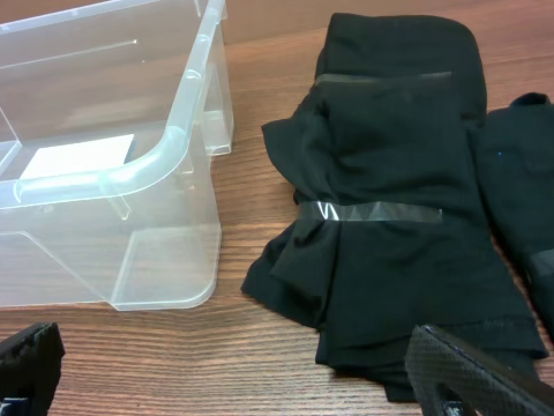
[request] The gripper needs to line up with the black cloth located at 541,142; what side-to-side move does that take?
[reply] right 0.200 metres
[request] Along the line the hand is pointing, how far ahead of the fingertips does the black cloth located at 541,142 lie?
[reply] 0.167 metres
